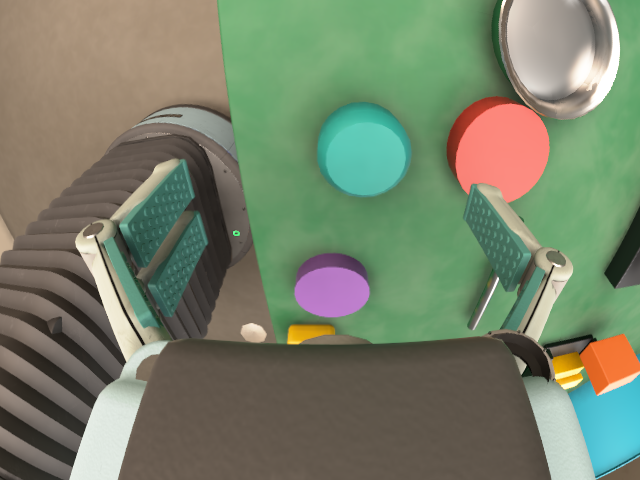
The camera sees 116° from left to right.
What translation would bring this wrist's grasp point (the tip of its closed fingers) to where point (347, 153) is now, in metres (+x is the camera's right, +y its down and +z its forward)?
(0.010, -0.029, 0.032)

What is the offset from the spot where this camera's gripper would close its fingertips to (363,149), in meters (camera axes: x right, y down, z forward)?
(0.018, -0.031, 0.031)

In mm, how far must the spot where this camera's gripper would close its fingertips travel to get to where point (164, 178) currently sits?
68

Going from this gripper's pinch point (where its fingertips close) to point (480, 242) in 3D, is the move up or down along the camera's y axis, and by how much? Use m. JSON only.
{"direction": "down", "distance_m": 0.018}

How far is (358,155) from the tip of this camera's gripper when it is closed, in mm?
46

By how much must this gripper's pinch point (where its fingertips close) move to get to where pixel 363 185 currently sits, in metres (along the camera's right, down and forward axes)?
(0.020, -0.014, 0.044)

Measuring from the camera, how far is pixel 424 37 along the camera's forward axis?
0.144 meters

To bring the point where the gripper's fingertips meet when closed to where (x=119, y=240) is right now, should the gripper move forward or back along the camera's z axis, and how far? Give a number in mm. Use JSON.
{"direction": "back", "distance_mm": 47}

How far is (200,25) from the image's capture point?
69.0 centimetres

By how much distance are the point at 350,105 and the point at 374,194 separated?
5.4 cm

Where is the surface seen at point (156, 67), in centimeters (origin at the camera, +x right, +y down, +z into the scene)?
(-48.9, -51.6, 75.7)

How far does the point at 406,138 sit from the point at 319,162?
5.0 centimetres

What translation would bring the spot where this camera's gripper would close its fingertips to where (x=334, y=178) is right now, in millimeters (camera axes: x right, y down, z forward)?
(3, -17, 42)

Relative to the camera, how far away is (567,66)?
0.450 ft

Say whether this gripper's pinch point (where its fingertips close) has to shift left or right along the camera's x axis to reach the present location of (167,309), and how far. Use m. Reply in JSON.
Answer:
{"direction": "left", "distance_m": 0.062}

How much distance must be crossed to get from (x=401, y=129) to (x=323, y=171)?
1.95 inches

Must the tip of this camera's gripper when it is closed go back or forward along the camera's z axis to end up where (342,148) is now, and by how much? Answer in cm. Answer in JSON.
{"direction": "forward", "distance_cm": 3.1}

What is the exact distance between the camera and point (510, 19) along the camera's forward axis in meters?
0.127

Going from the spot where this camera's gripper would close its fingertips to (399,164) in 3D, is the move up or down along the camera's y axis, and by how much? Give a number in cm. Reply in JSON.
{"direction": "up", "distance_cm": 2.5}

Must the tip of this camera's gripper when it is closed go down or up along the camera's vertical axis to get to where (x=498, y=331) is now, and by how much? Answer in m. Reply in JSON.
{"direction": "down", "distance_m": 0.033}
